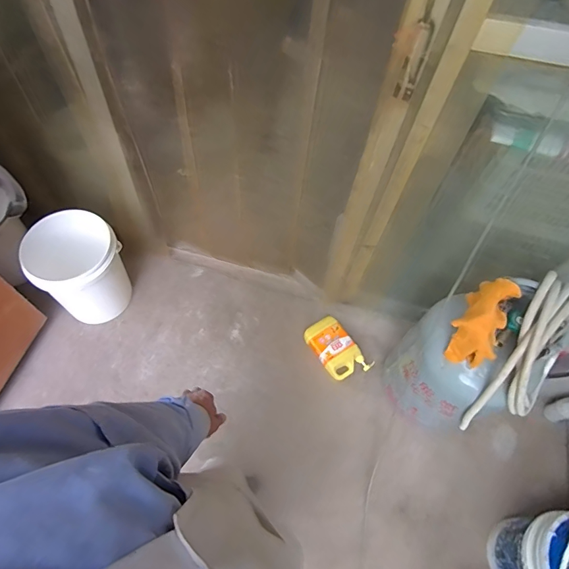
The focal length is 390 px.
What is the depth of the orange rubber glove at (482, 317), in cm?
94.5
